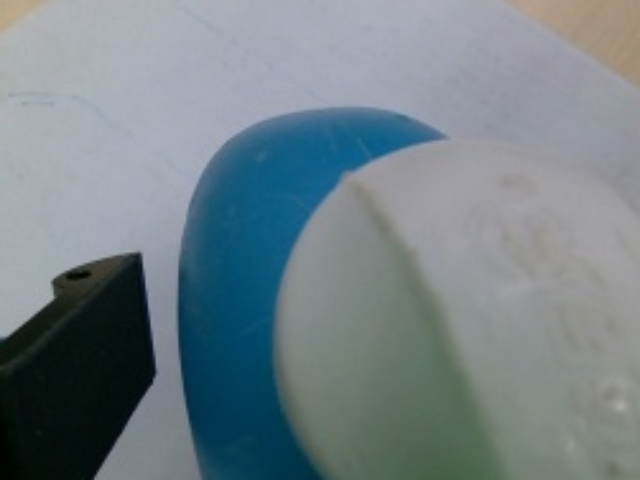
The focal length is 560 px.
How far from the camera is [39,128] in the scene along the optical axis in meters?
0.253

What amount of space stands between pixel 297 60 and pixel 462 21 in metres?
0.096

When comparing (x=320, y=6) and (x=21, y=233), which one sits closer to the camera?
(x=21, y=233)

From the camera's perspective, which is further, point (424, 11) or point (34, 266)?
point (424, 11)

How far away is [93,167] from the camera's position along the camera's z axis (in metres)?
0.248

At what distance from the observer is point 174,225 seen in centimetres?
24.1

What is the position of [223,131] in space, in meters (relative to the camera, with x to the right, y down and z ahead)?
(-0.044, -0.050, 0.261)

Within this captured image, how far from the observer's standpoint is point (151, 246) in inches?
9.30

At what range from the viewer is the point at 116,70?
0.269 meters

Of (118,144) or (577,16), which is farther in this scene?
(577,16)

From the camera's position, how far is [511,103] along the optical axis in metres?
0.284

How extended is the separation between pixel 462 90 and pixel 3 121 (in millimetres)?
217

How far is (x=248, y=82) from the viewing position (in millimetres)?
273

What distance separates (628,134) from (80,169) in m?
0.270

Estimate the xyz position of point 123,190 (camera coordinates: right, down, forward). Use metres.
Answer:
(-0.085, -0.021, 0.245)

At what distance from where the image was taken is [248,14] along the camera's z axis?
0.289m

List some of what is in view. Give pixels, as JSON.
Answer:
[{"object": "blue bottle", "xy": [243, 381]}, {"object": "white cap", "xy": [516, 368]}]

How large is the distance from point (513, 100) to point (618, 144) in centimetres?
5.9
